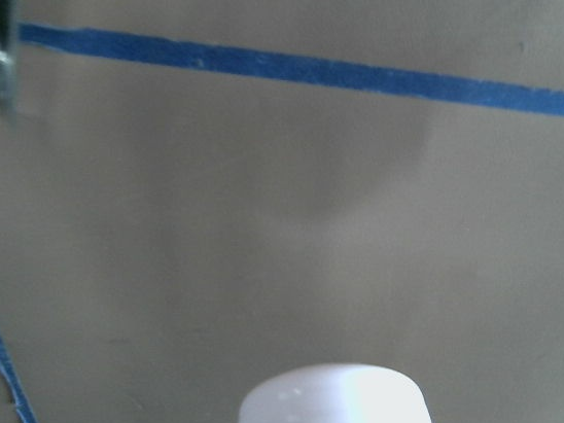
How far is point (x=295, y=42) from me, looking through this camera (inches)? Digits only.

6.8

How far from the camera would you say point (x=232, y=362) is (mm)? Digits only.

289

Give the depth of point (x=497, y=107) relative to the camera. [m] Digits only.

0.183

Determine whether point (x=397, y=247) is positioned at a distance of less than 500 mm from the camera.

Yes.

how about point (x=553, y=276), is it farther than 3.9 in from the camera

Yes.

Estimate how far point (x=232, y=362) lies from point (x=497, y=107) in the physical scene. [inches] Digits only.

8.0

